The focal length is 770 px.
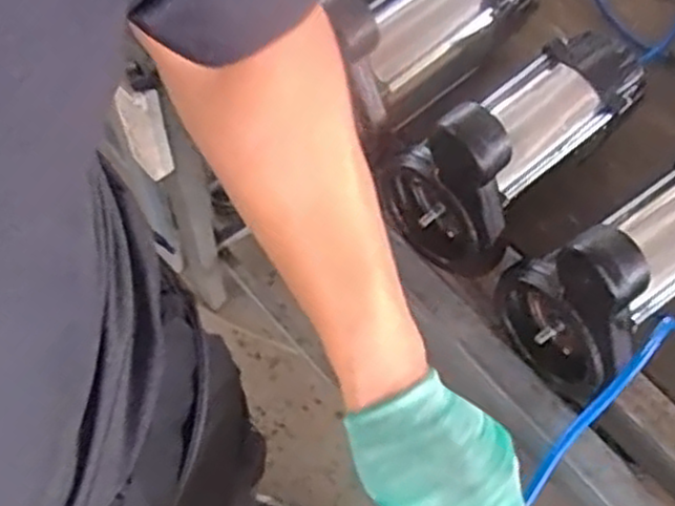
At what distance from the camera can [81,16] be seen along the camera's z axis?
0.824 ft

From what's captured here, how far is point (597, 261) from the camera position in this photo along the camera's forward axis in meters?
0.496

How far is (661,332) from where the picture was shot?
0.541 meters

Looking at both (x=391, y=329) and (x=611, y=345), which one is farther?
(x=611, y=345)

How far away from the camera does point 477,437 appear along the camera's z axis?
43.9cm

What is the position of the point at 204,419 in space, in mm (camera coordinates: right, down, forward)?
(-96, 122, 548)

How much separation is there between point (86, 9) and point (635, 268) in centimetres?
37.5

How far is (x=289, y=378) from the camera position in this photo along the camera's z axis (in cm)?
139.0

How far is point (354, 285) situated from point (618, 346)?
0.217 meters

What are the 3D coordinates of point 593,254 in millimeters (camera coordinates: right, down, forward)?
(166, 2, 498)

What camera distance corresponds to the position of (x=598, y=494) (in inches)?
23.06

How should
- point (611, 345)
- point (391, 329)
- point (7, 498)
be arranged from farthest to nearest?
point (611, 345), point (391, 329), point (7, 498)

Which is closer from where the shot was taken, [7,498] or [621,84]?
[7,498]

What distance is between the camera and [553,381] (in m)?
0.607

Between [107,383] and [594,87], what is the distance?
1.500ft

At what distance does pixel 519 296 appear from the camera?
0.633 m

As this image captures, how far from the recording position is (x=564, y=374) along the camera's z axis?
602mm

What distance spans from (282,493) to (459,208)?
911 millimetres

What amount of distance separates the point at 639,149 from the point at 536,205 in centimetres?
11.0

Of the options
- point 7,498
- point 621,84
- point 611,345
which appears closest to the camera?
point 7,498

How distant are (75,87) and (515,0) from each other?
532mm

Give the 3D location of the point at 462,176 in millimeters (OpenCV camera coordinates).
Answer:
(90, -53, 559)
